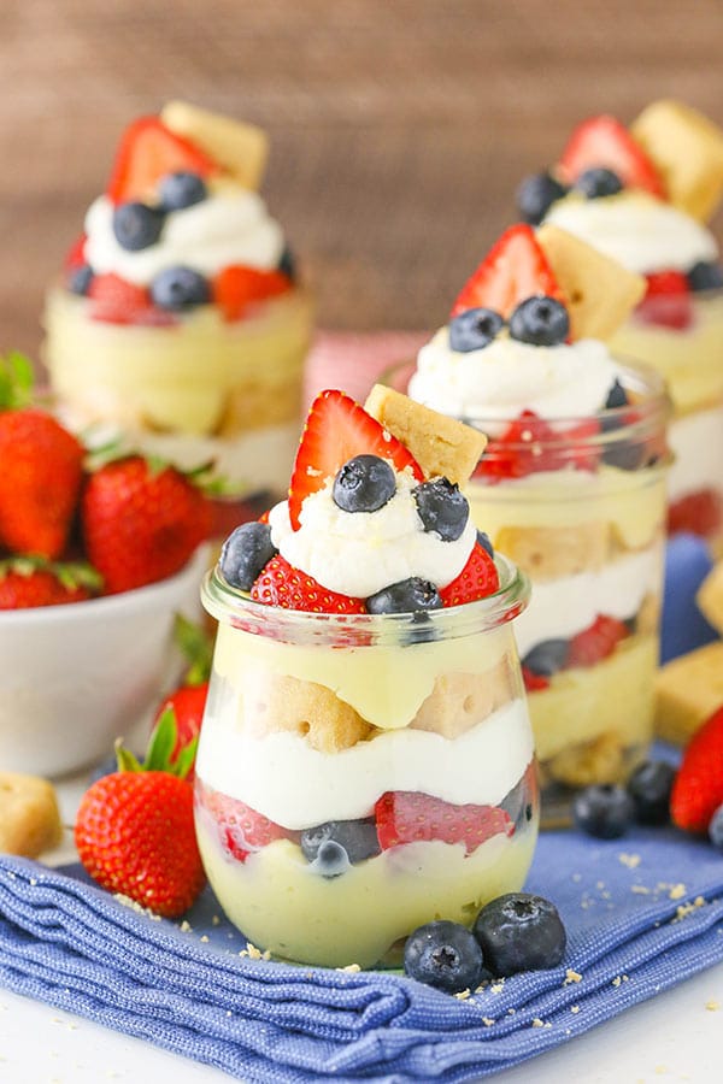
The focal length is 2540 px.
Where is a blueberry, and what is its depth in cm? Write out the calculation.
Location: (519, 934)
Endpoints: (472, 931), (566, 937)
Size in the image = √((566 - 472)² + (937 - 931)²) = 94 px
Actual size ≈ 2.0 cm
Distance = focal length · actual size / size in the image = 2540 · 2.0 / 94 = 54.0 cm
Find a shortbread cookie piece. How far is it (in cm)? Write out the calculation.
Location: (428, 434)
Endpoints: (369, 394), (475, 466)
Size in the image = √((475 - 369)² + (466 - 394)²) = 128 px
Actual size ≈ 2.7 cm
Distance = focal length · actual size / size in the image = 2540 · 2.7 / 128 = 53.6 cm
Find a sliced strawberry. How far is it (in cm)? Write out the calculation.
Location: (339, 446)
Endpoints: (292, 473), (378, 424)
Size in the image = √((378 - 292)² + (473 - 424)²) = 99 px
Actual size ≈ 2.1 cm
Distance = focal length · actual size / size in the image = 2540 · 2.1 / 99 = 53.9 cm
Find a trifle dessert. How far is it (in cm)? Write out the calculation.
Location: (364, 696)
Endpoints: (350, 961), (383, 388)
Size in the image = √((383 - 350)² + (961 - 388)²) = 574 px
Actual size ≈ 11.9 cm
Distance = focal length · actual size / size in the image = 2540 · 11.9 / 574 = 52.7 cm
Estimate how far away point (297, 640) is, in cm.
52.0
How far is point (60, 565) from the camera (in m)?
0.65
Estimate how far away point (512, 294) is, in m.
0.61
